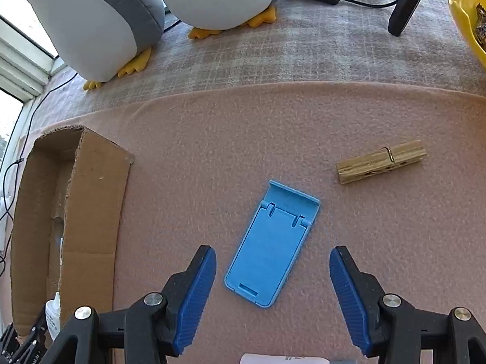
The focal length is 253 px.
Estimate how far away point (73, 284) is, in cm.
14.0
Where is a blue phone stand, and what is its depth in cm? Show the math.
Position in the image: (273, 249)
Opposite edges: (245, 232), (297, 257)
Size in the image = sqrt((297 - 245)^2 + (257 - 232)^2) = 58 px
True size ≈ 3.7 cm
Depth = focal length * true size / size in the image = 253 * 3.7 / 58 = 16.1 cm
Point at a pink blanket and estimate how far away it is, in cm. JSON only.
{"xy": [413, 229], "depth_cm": 13.6}
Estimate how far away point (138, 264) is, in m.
0.18
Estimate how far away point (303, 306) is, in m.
0.14
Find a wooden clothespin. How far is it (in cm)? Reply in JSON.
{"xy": [381, 162], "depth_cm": 14.2}
